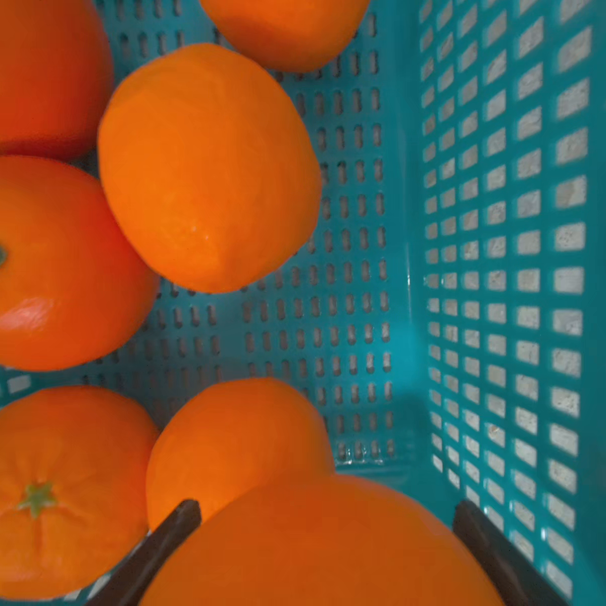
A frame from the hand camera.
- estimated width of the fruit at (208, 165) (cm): 7.2
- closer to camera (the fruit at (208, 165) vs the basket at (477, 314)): fruit
